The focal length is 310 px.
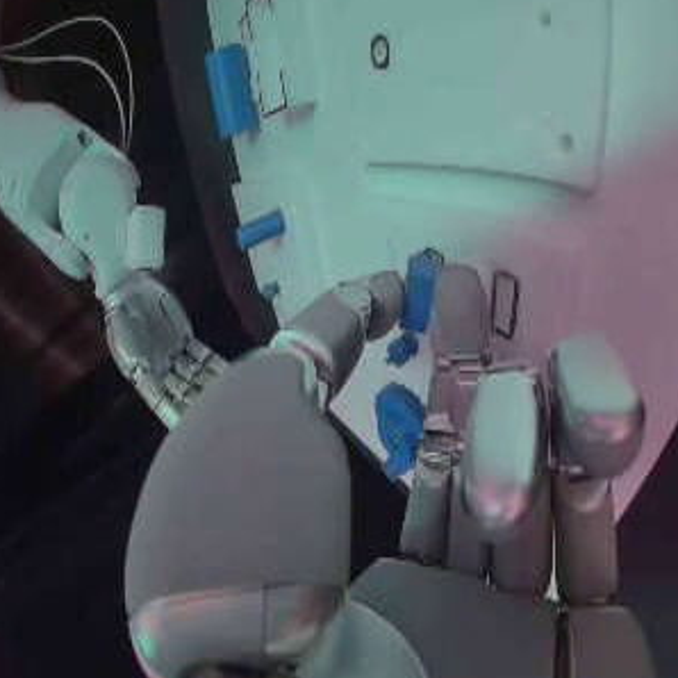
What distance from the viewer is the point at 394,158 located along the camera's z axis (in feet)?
0.420

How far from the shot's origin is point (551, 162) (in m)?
0.076

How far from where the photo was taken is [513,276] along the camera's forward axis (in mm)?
103

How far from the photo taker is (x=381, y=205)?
0.495 feet

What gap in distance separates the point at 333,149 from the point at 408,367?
0.379 feet

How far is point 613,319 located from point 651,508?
0.256ft

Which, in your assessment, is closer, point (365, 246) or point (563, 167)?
point (563, 167)

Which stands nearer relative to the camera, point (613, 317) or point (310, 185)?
point (613, 317)

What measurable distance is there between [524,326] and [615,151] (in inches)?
2.50

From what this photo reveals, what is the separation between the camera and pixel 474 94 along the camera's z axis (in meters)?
0.088

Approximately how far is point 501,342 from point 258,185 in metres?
0.227

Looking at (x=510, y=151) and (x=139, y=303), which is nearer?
(x=510, y=151)

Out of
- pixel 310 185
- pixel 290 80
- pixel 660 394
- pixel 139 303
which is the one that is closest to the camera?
pixel 660 394

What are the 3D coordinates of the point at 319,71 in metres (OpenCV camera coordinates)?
(-0.015, -0.120, 0.151)

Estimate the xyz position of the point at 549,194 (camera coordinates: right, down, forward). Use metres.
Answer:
(0.067, -0.041, 0.082)

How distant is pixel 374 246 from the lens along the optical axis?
169 millimetres

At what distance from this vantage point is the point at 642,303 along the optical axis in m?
0.066

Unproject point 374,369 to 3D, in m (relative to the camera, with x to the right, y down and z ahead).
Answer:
(0.027, 0.018, 0.231)

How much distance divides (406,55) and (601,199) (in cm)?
8.5

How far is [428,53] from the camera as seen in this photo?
95 millimetres

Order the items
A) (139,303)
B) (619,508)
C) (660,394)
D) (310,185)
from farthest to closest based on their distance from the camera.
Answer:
(139,303), (310,185), (619,508), (660,394)

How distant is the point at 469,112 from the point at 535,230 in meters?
0.041

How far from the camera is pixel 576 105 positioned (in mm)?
64
